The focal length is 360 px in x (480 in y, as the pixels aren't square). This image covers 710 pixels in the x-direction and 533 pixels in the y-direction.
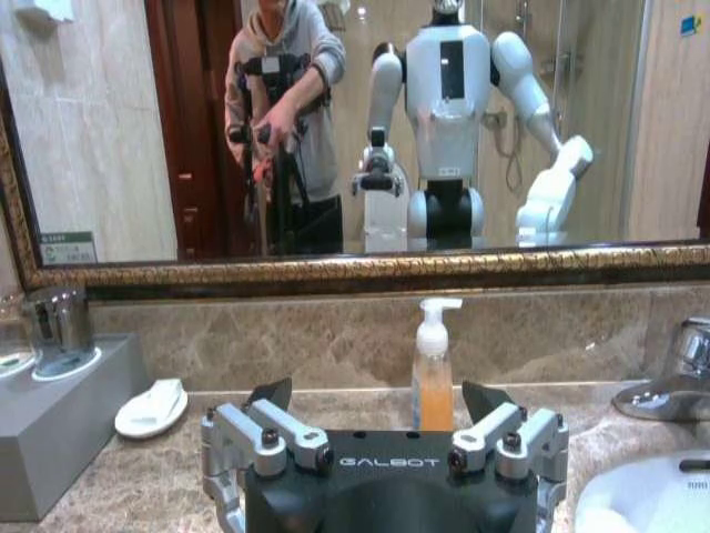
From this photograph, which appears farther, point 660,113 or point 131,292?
point 660,113

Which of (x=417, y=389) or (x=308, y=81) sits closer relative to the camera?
(x=417, y=389)

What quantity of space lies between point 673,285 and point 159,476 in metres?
0.65

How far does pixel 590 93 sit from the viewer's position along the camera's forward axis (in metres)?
2.00

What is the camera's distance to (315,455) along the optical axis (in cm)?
11.1

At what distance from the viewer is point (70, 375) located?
0.42m

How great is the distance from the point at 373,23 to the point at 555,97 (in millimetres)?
1189

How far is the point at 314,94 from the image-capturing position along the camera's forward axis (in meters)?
1.10

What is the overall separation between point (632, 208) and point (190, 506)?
209.6 centimetres

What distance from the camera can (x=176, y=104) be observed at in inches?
56.58

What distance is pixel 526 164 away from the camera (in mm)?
2124

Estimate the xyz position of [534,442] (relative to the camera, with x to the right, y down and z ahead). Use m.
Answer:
(0.058, 0.042, 0.116)

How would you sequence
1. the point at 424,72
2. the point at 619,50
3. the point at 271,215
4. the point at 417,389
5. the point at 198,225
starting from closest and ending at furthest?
the point at 417,389 < the point at 424,72 < the point at 271,215 < the point at 198,225 < the point at 619,50

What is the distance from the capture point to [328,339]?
489 mm

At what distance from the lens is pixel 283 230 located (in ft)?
4.19

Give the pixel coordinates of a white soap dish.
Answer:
(152, 408)

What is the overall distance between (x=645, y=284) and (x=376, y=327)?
354 millimetres

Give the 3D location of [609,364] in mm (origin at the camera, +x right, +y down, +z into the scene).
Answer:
(342, 95, 477)
